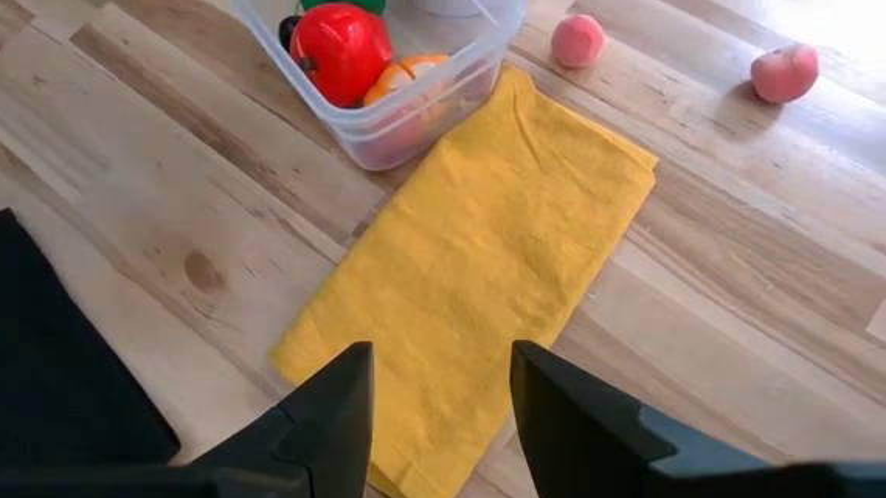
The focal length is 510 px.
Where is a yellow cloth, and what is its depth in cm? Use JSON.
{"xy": [464, 275], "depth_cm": 28.3}
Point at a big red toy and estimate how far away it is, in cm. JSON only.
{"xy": [340, 42], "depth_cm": 28.8}
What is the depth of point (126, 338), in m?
0.300
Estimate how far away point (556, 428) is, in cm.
8.1
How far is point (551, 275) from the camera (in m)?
0.280
